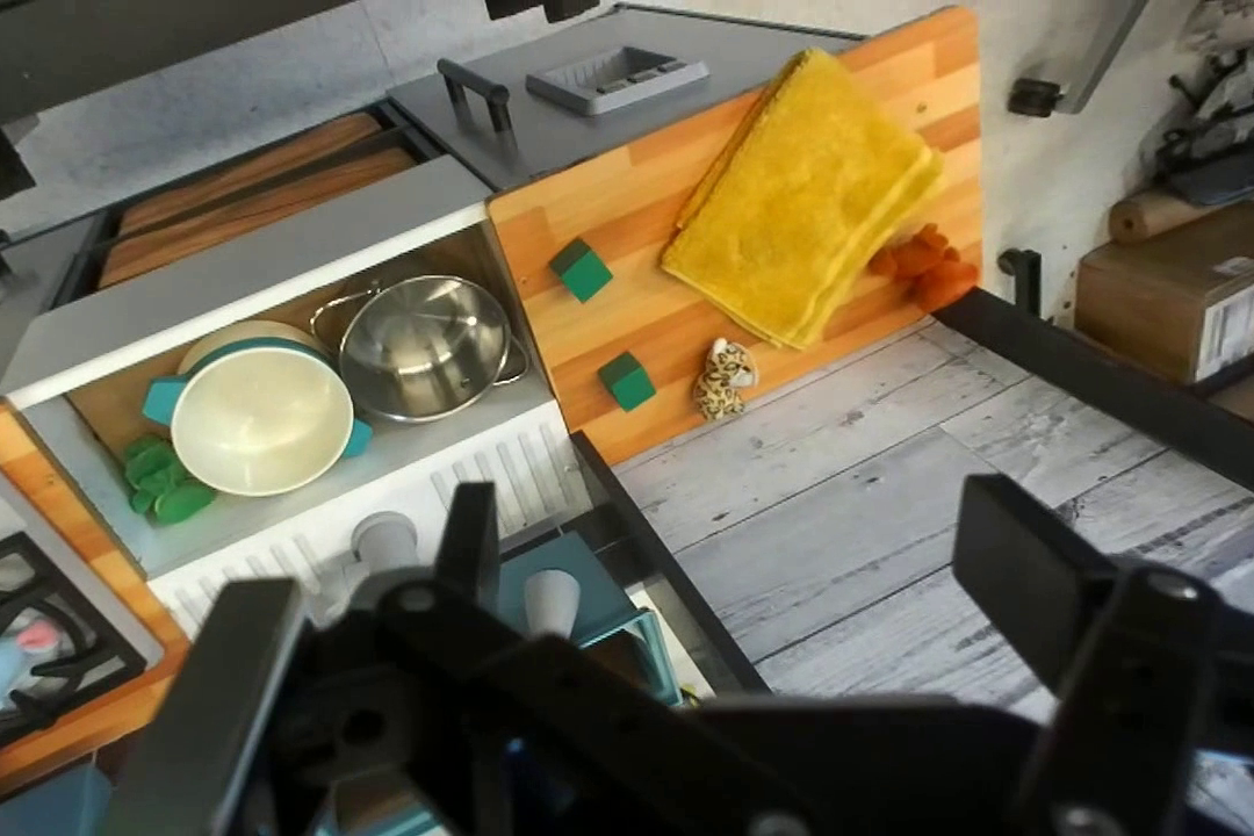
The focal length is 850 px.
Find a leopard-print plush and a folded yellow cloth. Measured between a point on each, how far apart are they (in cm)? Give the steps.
Leopard-print plush: at (720, 390), depth ≈ 67.8 cm
Folded yellow cloth: at (806, 196), depth ≈ 61.9 cm
Offset in the image plane ≈ 14.9 cm
Depth offset = 67.8 - 61.9 = 5.9 cm
Total distance = √(offset in the image plane² + depth offset²) = √(14.9² + 5.9²) = 16.0 cm
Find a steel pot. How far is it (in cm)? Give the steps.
Pixel: (424, 347)
Edge pixels: (347, 386), (502, 309)
Apparent size = √((502 - 347)² + (386 - 309)²) = 173 px
Actual size ≈ 12.8 cm
Depth = focal length × actual size / apparent size = 850 × 12.8 / 173 = 62.9 cm
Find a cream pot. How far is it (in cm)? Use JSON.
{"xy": [261, 419], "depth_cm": 65.8}
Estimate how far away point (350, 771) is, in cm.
10.1
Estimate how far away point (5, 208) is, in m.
0.946
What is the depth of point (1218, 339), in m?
1.317
